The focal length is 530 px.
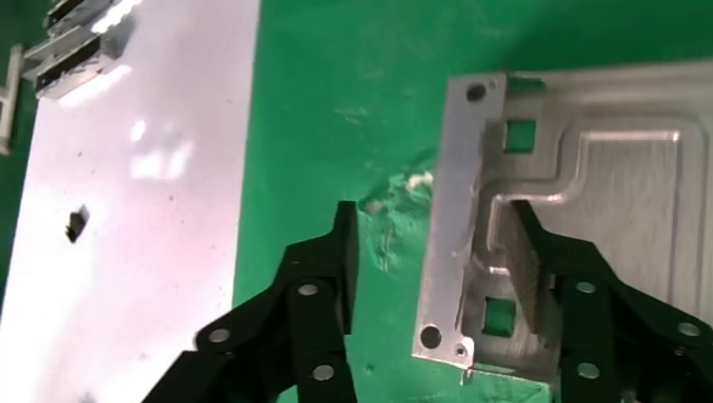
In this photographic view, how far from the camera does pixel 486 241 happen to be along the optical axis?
0.20 metres

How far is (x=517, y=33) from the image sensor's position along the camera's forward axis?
0.22 m

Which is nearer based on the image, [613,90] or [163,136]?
[613,90]

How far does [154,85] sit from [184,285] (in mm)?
221

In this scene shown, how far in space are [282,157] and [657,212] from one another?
0.586 ft

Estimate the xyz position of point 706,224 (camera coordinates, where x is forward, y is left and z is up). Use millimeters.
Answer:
(165, -115, -8)

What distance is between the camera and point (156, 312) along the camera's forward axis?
0.50 metres

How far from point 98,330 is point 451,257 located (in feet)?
1.52

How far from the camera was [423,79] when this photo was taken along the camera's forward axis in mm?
242

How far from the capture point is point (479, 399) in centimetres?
20.3

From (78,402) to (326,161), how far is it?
17.06 inches

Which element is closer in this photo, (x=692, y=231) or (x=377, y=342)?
(x=692, y=231)

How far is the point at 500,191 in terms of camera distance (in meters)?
0.20

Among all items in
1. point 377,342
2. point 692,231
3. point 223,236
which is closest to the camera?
point 692,231

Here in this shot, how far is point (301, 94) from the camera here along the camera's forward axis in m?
0.28

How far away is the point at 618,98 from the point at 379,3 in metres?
0.13

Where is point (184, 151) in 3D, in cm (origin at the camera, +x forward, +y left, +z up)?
(52.3, 16.4, 4.8)

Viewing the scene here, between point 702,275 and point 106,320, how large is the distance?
0.53 meters

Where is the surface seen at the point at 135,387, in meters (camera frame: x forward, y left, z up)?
(0.496, 0.200, -0.170)

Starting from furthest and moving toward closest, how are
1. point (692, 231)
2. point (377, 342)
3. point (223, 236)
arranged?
point (223, 236), point (377, 342), point (692, 231)

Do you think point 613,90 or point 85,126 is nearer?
point 613,90

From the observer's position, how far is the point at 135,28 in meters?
0.61

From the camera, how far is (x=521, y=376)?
185mm
